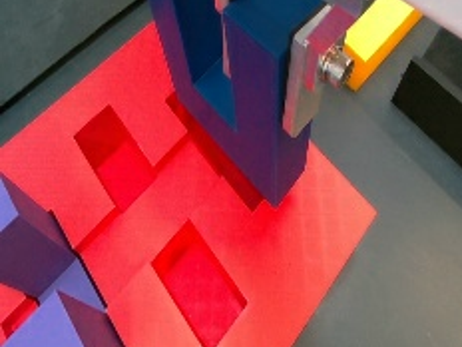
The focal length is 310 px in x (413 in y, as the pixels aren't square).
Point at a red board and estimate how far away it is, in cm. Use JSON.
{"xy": [206, 290], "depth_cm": 24.3}
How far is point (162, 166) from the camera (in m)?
0.244
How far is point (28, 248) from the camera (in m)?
0.180
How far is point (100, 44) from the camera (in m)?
0.353
